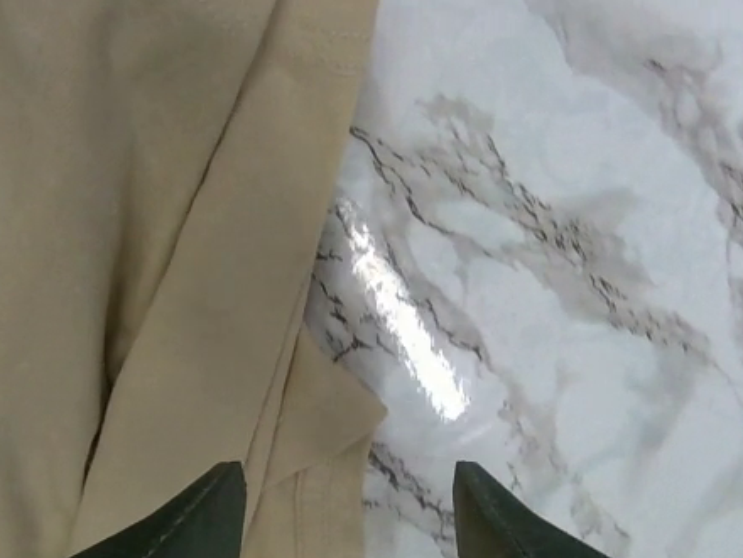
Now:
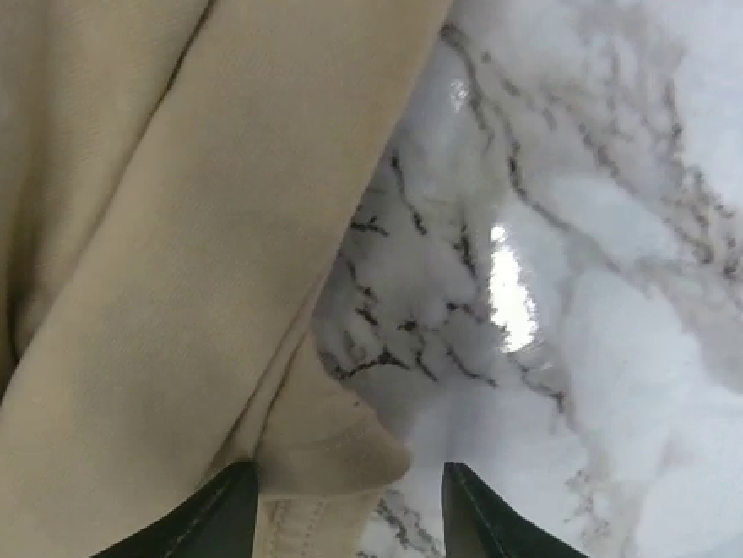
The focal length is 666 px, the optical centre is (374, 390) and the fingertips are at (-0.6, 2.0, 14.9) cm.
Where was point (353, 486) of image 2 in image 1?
[349, 444]
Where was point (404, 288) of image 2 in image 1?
[359, 293]
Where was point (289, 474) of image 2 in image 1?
[304, 442]
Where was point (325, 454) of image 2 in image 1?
[327, 421]
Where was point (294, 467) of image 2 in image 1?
[307, 436]
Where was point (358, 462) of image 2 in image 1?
[351, 424]
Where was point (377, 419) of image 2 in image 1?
[359, 388]
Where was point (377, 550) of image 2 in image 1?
[377, 497]
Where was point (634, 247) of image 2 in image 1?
[496, 238]
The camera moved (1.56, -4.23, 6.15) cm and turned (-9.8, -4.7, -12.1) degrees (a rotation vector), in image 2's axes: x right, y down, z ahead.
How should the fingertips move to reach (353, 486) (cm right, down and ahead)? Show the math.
Same point in image 1: (349, 444)
Lens distortion: small
Corrected for the turn = (349, 444) rotated by (9.8, 4.7, 12.1) degrees = (405, 330)
Disparity in y = 330 − 486 = -156 px
Pixels from centre = 330 − 390 = -60 px
Depth = (focal length × move down − pixels from centre × move ahead) ÷ disparity = (666 × (-4.23) − (-60) × 6.15) ÷ (-156) = (-2817.18 − (-369)) ÷ (-156) = -2448.18 ÷ (-156) = 15.7 cm
Right of the camera = (x − centre x) × depth ÷ focal length = (353 − 374) × 15.7 ÷ 666 = -0.5 cm
Down from the camera = (y − centre y) × depth ÷ focal length = (486 − 390) × 15.7 ÷ 666 = 2.3 cm
From the fingertips = (right, down, depth) − fingertips = (-0.5, 2.3, 15.7) − (-0.6, 2.0, 14.9) = (0.1, 0.3, 0.8) cm
Would closing now pinch that exact spot? yes
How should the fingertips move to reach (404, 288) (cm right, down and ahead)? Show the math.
Same point in image 1: (359, 293)
Lens distortion: small
Corrected for the turn = (359, 293) rotated by (9.8, 4.7, 12.1) degrees = (448, 178)
Disparity in y = 178 − 288 = -110 px
Pixels from centre = 178 − 390 = -212 px
Depth = (focal length × move down − pixels from centre × move ahead) ÷ disparity = (666 × (-4.23) − (-212) × 6.15) ÷ (-110) = (-2817.18 − (-1303.8)) ÷ (-110) = -1513.38 ÷ (-110) = 13.8 cm
Right of the camera = (x − centre x) × depth ÷ focal length = (404 − 374) × 13.8 ÷ 666 = 0.6 cm
Down from the camera = (y − centre y) × depth ÷ focal length = (288 − 390) × 13.8 ÷ 666 = -2.1 cm
From the fingertips = (right, down, depth) − fingertips = (0.6, -2.1, 13.8) − (-0.6, 2.0, 14.9) = (1.2, -4.1, -1.1) cm
Would closing now pinch that exact spot? no
